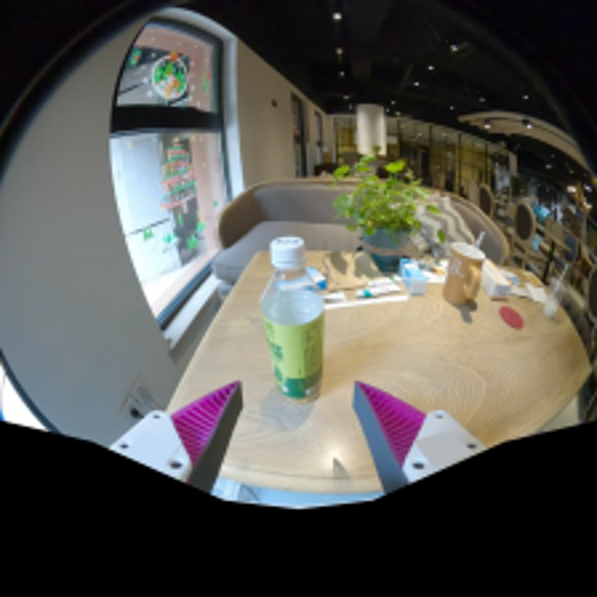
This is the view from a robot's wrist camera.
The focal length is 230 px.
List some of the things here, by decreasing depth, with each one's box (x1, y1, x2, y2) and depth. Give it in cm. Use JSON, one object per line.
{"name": "white cylindrical lamp", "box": [357, 104, 386, 155], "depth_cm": 398.3}
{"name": "beige sofa", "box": [213, 179, 509, 296], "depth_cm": 151.7}
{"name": "blue white small box", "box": [306, 267, 328, 291], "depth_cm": 52.5}
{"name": "blue white small box", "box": [400, 259, 426, 296], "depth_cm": 50.0}
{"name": "green potted plant", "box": [333, 155, 440, 272], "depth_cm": 49.9}
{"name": "white tissue box", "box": [482, 259, 512, 298], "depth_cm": 44.1}
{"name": "brown paper cup", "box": [442, 243, 485, 304], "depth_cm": 41.6}
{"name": "plastic bottle", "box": [261, 237, 325, 402], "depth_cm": 22.2}

